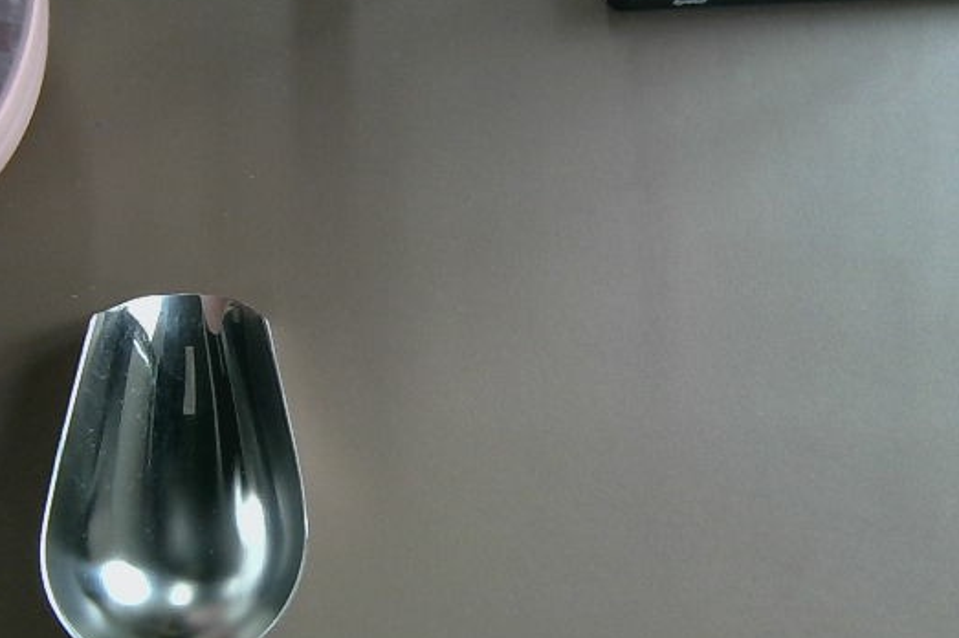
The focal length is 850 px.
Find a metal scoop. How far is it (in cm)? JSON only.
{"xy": [173, 541], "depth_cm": 33.2}
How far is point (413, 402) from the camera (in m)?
0.37
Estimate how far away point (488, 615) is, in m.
0.37
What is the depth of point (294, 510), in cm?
33.0
